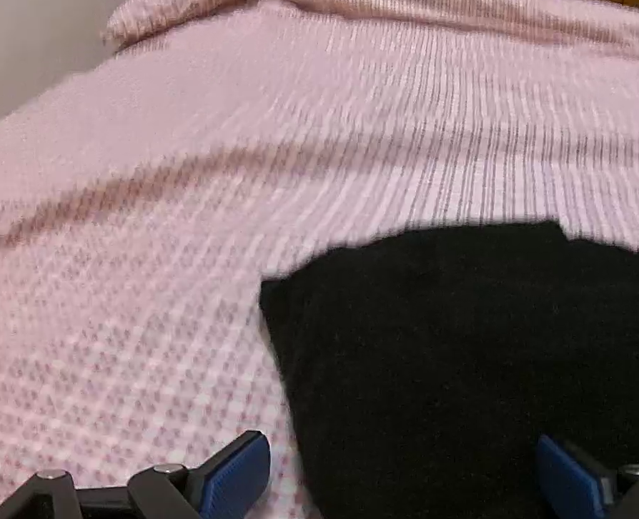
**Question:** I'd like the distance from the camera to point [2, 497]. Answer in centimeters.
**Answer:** Around 15 cm

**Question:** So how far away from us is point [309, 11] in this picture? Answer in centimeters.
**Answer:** Around 88 cm

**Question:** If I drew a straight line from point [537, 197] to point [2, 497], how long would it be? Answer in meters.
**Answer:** Around 0.30 m

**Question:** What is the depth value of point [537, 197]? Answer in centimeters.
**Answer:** Around 29 cm

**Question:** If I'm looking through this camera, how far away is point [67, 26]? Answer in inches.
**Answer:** Around 75 in

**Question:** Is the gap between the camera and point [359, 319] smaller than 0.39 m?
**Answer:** Yep

